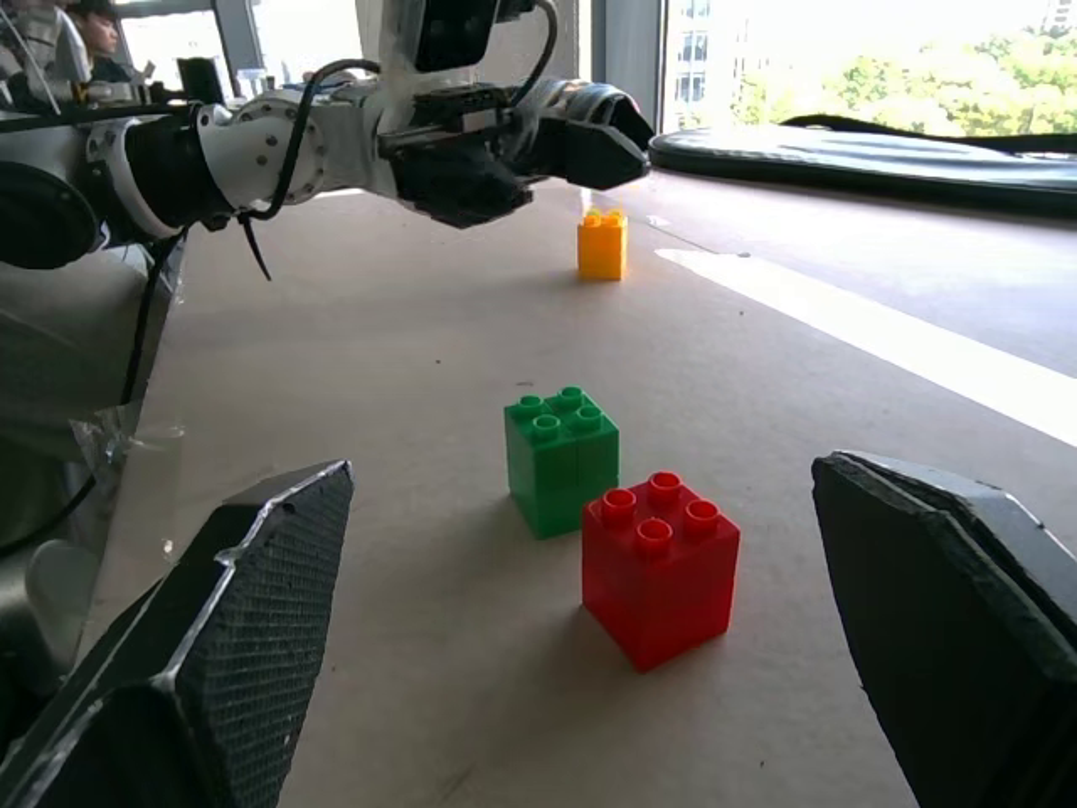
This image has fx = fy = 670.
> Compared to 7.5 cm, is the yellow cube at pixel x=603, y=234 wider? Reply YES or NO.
NO
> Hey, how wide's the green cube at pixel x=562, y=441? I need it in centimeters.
3.8
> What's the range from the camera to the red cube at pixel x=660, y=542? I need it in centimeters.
16.2
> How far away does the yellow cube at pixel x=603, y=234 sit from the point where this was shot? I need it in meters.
0.433
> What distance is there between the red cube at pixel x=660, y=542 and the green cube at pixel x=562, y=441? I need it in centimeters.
6.1
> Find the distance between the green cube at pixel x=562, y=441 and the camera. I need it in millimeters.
215
